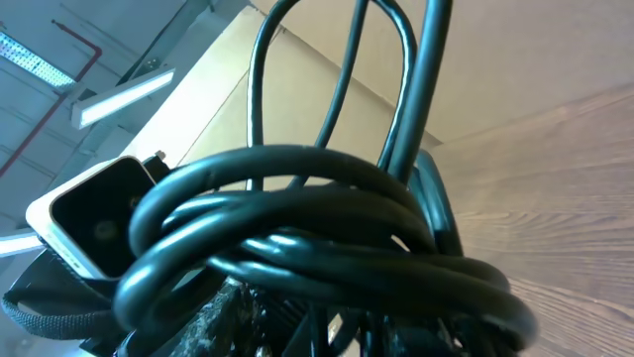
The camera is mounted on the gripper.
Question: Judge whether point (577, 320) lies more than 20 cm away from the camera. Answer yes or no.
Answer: Yes

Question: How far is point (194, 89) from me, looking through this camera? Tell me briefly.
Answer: 101.4 cm.

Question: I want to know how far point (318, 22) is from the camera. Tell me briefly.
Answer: Its depth is about 89.7 cm.

